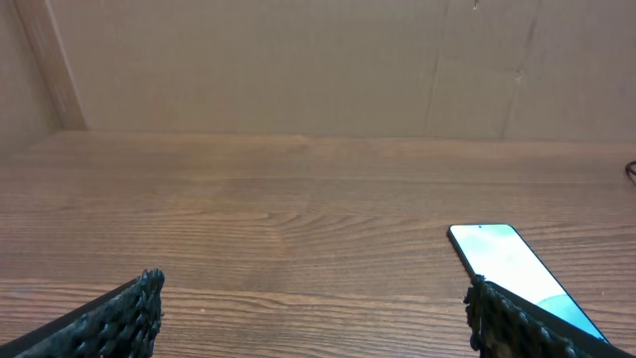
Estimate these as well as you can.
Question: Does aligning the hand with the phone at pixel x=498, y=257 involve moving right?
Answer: Yep.

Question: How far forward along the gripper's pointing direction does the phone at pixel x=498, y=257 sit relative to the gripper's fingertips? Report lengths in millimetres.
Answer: 189

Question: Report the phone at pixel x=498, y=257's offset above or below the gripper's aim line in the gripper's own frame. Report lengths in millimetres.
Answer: down by 143

